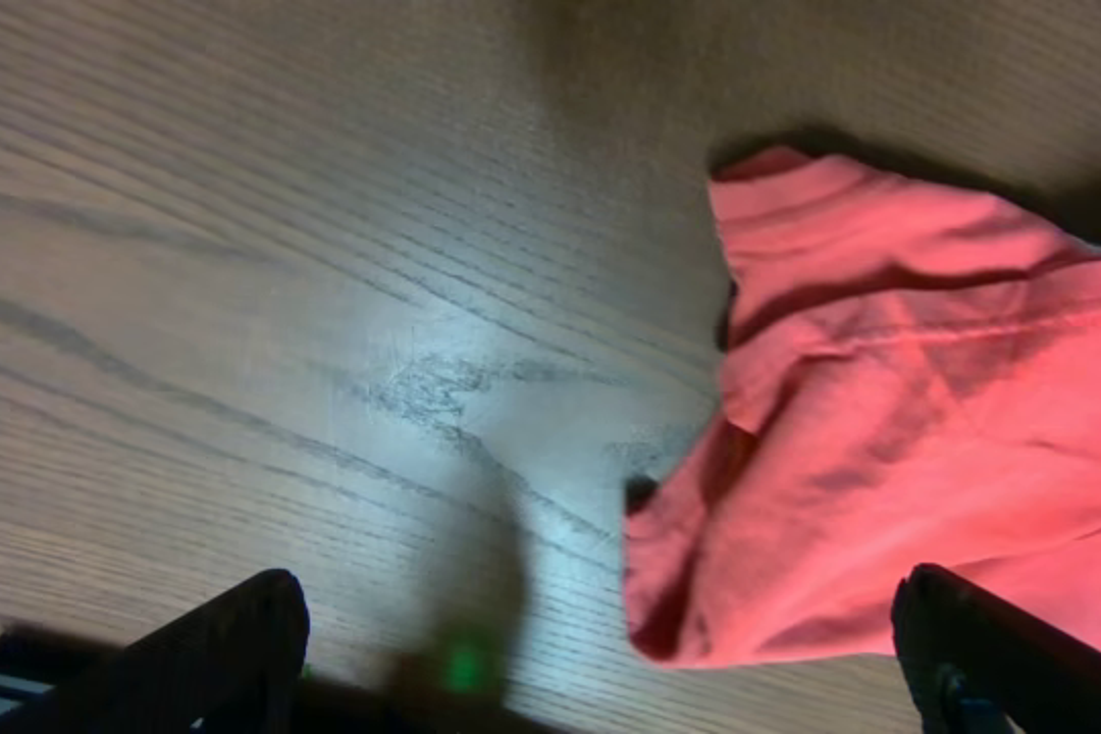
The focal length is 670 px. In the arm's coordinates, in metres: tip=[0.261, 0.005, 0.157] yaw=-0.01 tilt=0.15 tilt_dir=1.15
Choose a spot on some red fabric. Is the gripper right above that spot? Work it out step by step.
Red fabric: at (961, 427)
Going straight down, the gripper lands at: (574, 315)
Offset right in the picture ≈ 0.145 m
Offset up in the picture ≈ -0.037 m
Picture right, in the arm's axes = (cos(yaw), sin(yaw)) = (cos(-0.01), sin(-0.01)) = (1.000, -0.010)
Picture up, in the arm's axes = (-sin(yaw), cos(yaw)) = (0.010, 1.000)
Move = offset right × picture right + offset up × picture up = 0.145 × (1.000, -0.010) + (-0.037) × (0.010, 1.000) = (0.145, -0.038) m
Goal = tip + move = (0.261, 0.005) + (0.145, -0.038) = (0.406, -0.033) m
Distance to move = √(0.145² + (-0.038)²) = 0.150 m
Lined up (within 0.02 m)? 0.150 ≥ 0.02, so no
